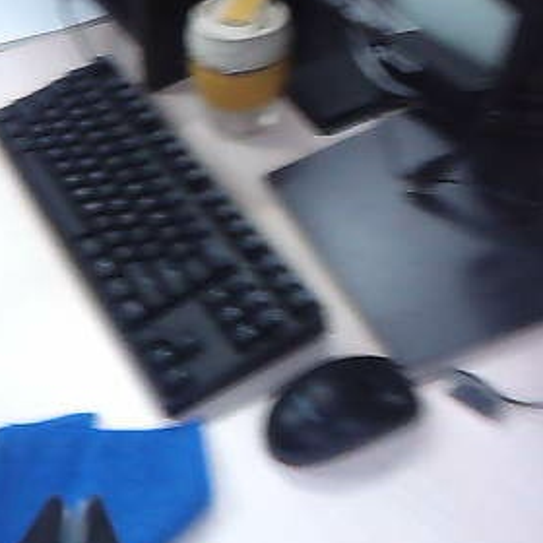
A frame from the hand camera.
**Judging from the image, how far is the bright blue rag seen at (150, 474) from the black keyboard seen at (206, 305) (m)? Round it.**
Somewhere around 0.13 meters.

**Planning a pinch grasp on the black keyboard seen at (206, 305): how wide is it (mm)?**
Around 128 millimeters, I'd say.

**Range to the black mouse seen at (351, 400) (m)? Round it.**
Roughly 0.58 meters.

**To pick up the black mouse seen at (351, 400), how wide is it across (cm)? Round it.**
6 centimeters

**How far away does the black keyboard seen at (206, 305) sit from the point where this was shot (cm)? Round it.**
It's about 65 centimeters away.

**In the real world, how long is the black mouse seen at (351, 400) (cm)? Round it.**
Around 10 centimeters, longest side.

